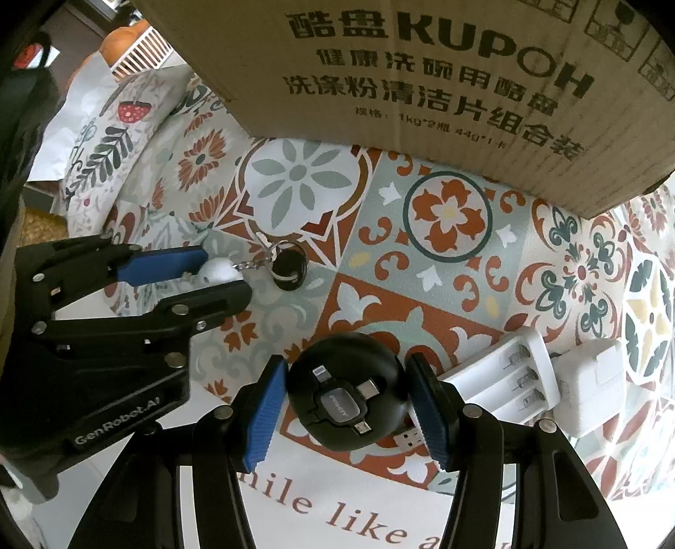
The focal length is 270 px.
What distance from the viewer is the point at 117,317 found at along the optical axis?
0.07 m

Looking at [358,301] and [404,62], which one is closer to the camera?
[404,62]

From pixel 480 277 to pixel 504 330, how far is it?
0.03 metres

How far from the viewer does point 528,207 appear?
12.3 centimetres

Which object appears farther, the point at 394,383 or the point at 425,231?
the point at 425,231

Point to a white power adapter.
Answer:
(591, 387)

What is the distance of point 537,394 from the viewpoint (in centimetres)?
9.9

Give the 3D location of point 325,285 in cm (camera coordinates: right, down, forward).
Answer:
(-0.6, 0.6, 14.2)

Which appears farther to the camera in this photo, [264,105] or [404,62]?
[264,105]

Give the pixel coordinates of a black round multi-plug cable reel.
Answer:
(349, 403)

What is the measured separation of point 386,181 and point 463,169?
0.04m

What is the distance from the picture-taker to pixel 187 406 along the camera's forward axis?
0.15 metres

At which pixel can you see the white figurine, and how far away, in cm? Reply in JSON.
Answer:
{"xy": [217, 269], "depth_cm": 13.0}

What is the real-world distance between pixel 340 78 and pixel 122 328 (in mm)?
126

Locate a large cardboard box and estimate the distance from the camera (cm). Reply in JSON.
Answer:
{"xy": [429, 77], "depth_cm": 7.6}

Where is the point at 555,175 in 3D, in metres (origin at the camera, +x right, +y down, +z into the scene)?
(0.105, -0.051, 0.092)

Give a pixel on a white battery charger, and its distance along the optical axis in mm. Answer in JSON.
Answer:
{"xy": [508, 378], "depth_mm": 106}

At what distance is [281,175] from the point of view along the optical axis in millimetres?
159

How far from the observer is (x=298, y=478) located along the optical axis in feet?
0.42

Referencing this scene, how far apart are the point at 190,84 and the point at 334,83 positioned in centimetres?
23.5

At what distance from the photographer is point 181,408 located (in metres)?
0.15

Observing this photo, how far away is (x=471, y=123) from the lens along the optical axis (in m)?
0.09
